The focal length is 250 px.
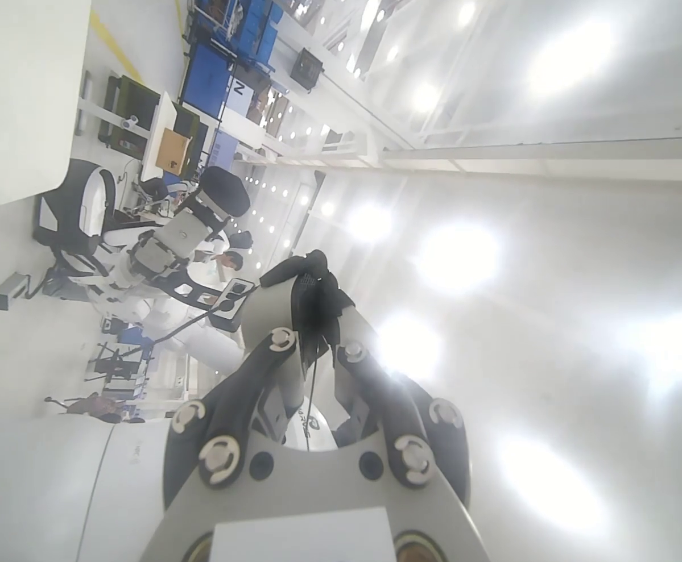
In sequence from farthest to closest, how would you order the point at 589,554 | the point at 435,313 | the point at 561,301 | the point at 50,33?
the point at 435,313
the point at 561,301
the point at 589,554
the point at 50,33

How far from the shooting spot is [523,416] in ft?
6.551

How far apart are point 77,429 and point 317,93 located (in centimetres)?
438.5

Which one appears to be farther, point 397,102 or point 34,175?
point 397,102

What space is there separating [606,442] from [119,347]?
586.1 cm

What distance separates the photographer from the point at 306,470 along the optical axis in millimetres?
62

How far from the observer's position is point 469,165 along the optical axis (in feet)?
8.547

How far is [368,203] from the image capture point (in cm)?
419.9

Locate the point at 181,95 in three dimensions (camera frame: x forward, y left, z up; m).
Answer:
(4.319, 2.819, 3.249)

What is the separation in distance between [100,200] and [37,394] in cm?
187.1

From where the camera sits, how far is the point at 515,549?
1.804 meters

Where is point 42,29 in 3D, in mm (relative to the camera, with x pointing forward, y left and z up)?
(287, 364, 305)

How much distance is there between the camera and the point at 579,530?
61.07 inches

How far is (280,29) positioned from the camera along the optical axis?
3.510 meters

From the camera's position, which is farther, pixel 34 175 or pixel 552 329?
pixel 552 329

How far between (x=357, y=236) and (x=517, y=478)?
331.8 cm

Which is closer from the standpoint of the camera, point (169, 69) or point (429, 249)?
point (429, 249)

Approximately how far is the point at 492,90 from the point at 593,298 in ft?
8.052

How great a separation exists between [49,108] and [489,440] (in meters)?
2.827

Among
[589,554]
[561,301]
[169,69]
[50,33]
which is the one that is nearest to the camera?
[50,33]

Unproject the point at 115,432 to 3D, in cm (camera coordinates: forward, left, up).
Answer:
(33.7, 32.5, -21.8)

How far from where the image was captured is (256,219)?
7218mm

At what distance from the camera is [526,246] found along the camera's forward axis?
7.582 ft
